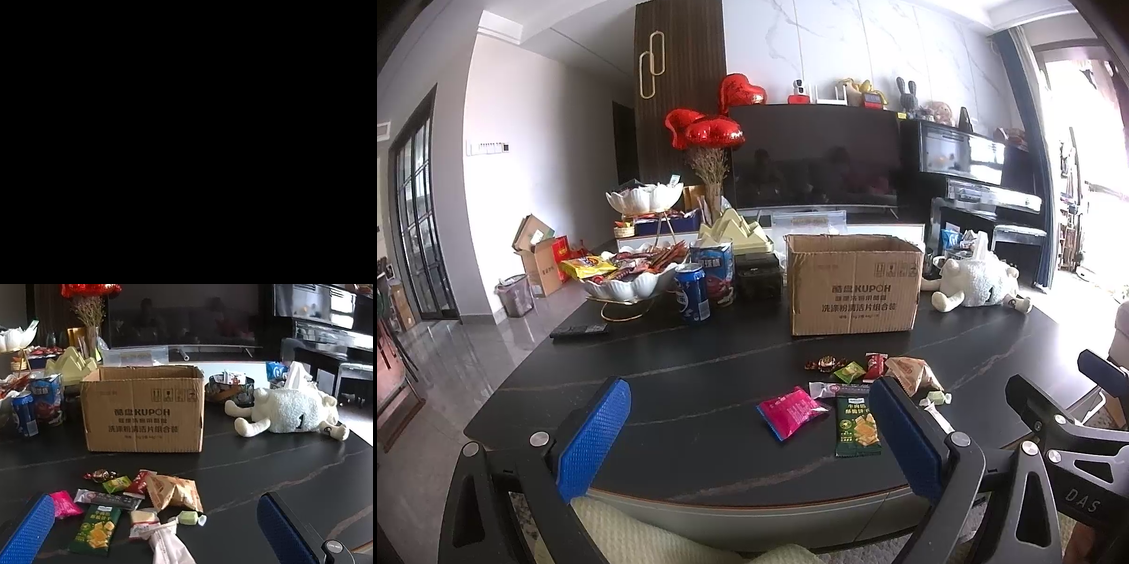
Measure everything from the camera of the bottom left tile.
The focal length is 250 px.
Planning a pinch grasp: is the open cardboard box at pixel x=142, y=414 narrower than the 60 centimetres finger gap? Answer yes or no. yes
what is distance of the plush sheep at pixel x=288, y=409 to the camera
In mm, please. The plush sheep at pixel x=288, y=409 sits about 531 millimetres away.
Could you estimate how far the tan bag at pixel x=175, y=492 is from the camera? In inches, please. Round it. It's about 13 inches away.
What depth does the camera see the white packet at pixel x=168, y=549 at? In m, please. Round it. It's roughly 0.26 metres from the lens.
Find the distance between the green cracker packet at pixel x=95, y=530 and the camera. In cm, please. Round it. 30 centimetres from the camera.
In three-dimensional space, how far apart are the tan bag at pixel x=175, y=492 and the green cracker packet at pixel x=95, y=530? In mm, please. ~125 millimetres
